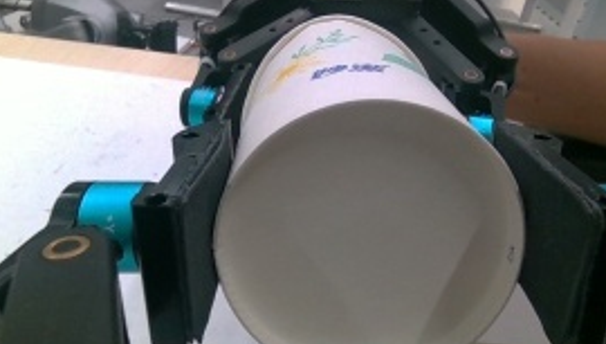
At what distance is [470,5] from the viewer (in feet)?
0.652

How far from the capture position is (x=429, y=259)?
0.287ft

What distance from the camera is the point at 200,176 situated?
8.6cm

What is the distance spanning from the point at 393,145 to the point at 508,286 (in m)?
0.034

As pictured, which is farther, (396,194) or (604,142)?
(604,142)

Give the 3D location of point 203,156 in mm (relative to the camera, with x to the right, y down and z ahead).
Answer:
(-19, -3, 91)

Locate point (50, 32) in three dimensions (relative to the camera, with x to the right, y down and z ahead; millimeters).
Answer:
(-910, -503, 1746)

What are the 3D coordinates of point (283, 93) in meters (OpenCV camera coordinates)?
(-0.004, -0.016, 0.095)

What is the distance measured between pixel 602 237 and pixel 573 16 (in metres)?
3.140

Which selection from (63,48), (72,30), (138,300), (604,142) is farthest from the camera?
(72,30)

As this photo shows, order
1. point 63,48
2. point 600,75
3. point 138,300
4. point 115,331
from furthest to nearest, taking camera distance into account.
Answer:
point 63,48 > point 600,75 > point 138,300 > point 115,331

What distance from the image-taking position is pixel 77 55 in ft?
1.830

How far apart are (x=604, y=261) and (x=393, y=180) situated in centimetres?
3.5

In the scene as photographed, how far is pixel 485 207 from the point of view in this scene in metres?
0.085

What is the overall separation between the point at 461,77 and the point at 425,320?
0.111 meters

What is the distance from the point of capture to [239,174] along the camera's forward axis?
0.273 feet

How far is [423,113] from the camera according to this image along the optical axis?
0.078m

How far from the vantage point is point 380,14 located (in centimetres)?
20.0

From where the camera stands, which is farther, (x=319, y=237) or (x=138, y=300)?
(x=138, y=300)

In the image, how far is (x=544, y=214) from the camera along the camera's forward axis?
86 mm

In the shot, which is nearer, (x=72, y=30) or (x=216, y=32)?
(x=216, y=32)

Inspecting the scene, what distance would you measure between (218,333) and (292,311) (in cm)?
18.1
